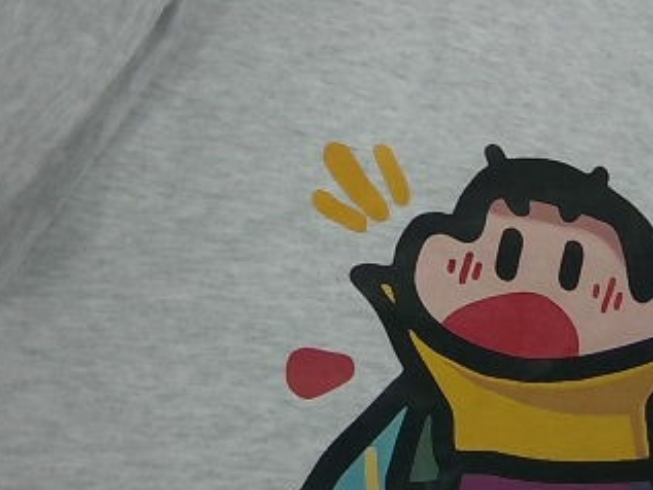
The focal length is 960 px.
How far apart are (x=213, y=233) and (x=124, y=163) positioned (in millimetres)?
35

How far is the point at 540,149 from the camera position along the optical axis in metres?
0.368

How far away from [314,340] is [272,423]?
0.095 feet

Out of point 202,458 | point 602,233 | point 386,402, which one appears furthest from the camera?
point 602,233

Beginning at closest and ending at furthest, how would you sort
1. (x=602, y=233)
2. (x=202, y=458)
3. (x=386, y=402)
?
1. (x=202, y=458)
2. (x=386, y=402)
3. (x=602, y=233)

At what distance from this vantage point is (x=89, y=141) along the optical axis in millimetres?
306

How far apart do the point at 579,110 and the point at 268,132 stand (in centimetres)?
13.4

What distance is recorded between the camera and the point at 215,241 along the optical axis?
314 mm

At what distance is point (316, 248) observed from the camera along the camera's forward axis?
32.7 cm

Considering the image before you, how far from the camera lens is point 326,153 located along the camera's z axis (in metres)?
0.334

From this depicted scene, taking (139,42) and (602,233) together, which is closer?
(139,42)

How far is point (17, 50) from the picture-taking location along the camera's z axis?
0.996ft

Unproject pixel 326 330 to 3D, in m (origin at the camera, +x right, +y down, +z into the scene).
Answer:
(0.000, 0.028, 0.323)

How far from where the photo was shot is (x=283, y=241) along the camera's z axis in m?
0.323

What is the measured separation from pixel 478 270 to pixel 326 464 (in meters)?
0.088

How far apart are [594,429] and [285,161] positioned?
0.493 feet

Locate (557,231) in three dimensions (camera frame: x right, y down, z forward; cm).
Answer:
(8.9, -0.5, 36.4)

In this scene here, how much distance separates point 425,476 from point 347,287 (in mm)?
68

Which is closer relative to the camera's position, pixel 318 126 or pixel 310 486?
pixel 310 486

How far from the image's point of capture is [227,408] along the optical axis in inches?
12.05

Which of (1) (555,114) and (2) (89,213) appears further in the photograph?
(1) (555,114)

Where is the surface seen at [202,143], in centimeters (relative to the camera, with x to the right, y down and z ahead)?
(-4.0, -3.4, 31.9)

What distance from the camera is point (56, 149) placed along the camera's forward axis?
30.1cm
